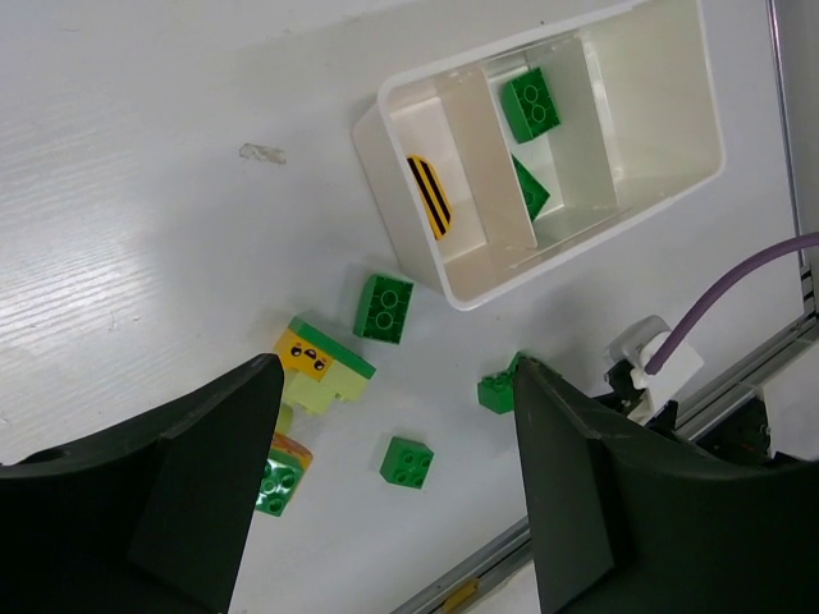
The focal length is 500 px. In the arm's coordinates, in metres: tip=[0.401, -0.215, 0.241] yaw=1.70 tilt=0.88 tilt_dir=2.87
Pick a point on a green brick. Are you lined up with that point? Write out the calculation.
Green brick: pixel (385, 294)
Going straight down, the gripper lands at: (267, 306)
Gap right in the picture: about 0.083 m
Gap up in the picture: about 0.007 m
Picture right, in the arm's axes = (cos(yaw), sin(yaw)) = (cos(1.70), sin(1.70)) = (-0.129, 0.992)
Picture up, in the arm's axes = (-sin(yaw), cos(yaw)) = (-0.992, -0.129)
Move = gap right * picture right + gap up * picture up = 0.083 * (-0.129, 0.992) + 0.007 * (-0.992, -0.129) = (-0.018, 0.081) m
New position = tip + move = (0.401, -0.215) + (-0.018, 0.081) = (0.383, -0.134) m
Length of the move = sqrt((-0.018)^2 + 0.081^2) = 0.083 m
Lined up (within 0.02 m)? 0.083 >= 0.02, so no
